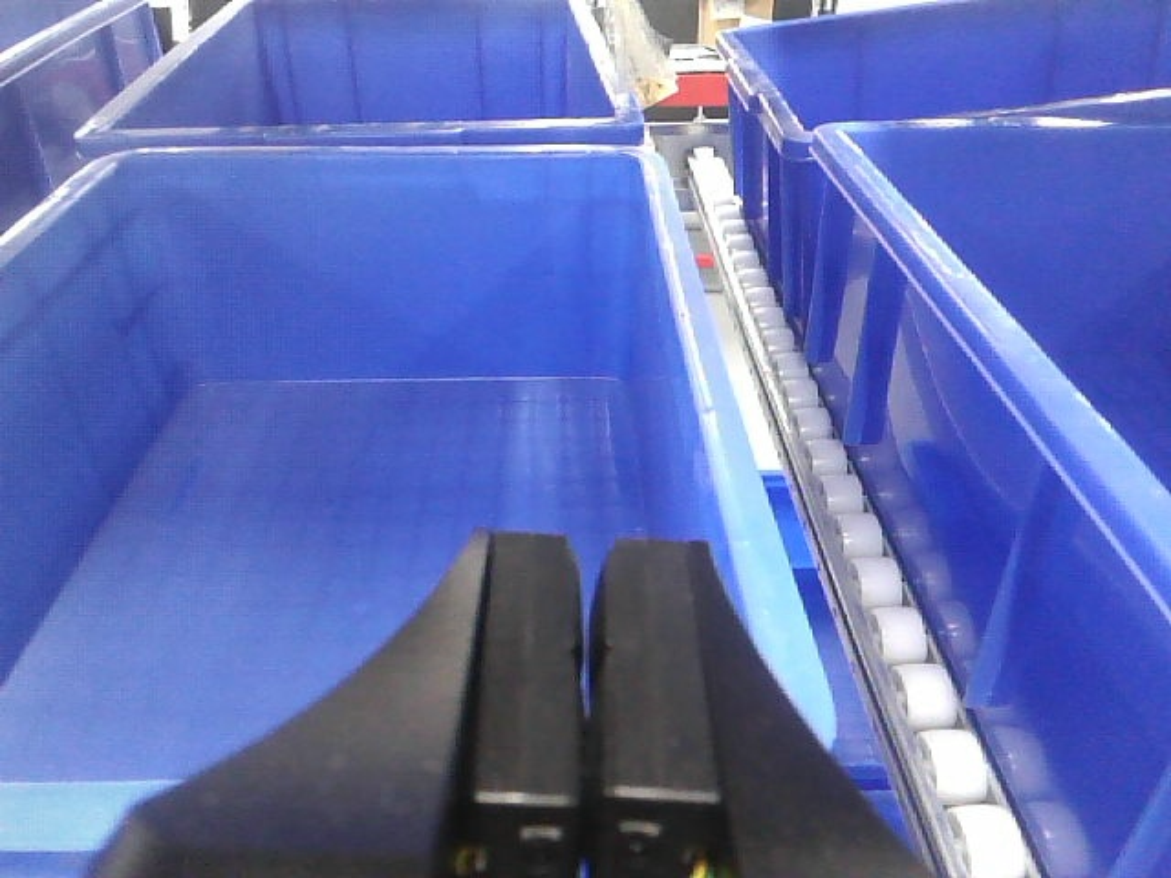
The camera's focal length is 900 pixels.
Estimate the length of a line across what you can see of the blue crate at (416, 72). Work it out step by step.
True size ≈ 34.4 cm
Endpoints: (146, 78), (614, 68)
Apparent size = √((614 − 146)² + (78 − 68)²) = 468 px
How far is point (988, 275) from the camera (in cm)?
61.2
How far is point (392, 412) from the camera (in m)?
0.581
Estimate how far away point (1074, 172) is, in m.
0.572
